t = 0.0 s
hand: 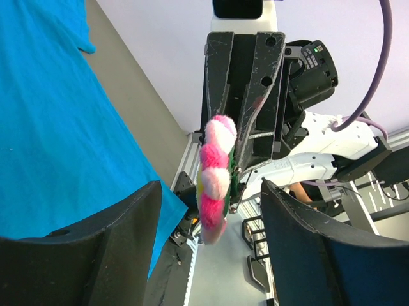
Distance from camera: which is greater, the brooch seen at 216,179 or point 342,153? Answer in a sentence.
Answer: Checking the brooch seen at 216,179 against point 342,153, the farther from the camera turns out to be point 342,153.
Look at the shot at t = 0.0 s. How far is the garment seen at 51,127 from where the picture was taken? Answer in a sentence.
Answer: From the lens, the garment seen at 51,127 is about 33.9 centimeters away.
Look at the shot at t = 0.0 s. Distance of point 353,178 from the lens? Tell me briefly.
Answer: The z-distance from the camera to point 353,178 is 50.8 centimeters.
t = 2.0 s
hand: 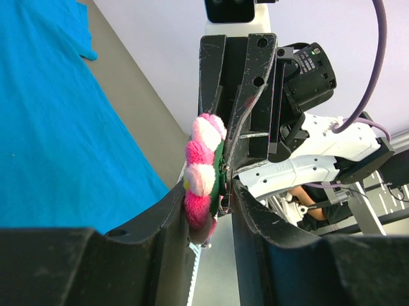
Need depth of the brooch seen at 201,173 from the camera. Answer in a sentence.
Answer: From where the picture was taken, the brooch seen at 201,173 is about 10.5 centimeters away.
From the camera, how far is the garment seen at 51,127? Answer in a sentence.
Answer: The garment seen at 51,127 has a depth from the camera of 34.7 centimeters.
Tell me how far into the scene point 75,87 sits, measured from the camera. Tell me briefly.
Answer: Point 75,87 lies at roughly 42.1 centimeters from the camera.
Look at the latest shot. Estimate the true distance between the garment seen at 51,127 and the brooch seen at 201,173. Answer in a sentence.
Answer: From the garment seen at 51,127 to the brooch seen at 201,173 it is 32.8 centimeters.
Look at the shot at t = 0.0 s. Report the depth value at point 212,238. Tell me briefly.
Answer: The range from the camera to point 212,238 is 11.7 centimeters.
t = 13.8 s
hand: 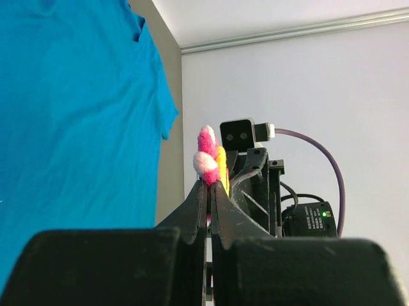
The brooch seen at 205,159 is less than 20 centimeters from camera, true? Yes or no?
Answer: yes
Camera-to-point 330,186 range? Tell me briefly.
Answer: The camera depth at point 330,186 is 79.6 centimeters.
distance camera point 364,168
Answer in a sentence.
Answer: The distance from the camera to point 364,168 comes out to 78.4 centimeters.
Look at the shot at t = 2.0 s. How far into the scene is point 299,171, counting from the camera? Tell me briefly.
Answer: Point 299,171 appears at a camera distance of 48.1 centimeters.
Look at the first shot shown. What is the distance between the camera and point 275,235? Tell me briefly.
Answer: The distance from the camera to point 275,235 is 11.1 centimeters.
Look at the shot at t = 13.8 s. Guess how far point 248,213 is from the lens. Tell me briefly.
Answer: Along the camera's viewing axis, point 248,213 is 22.1 centimeters out.
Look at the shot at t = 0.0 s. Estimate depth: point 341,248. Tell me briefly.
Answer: From the lens, point 341,248 is about 5.5 centimeters away.
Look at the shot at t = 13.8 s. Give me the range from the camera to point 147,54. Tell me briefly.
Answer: The distance between the lens and point 147,54 is 62.4 centimeters.
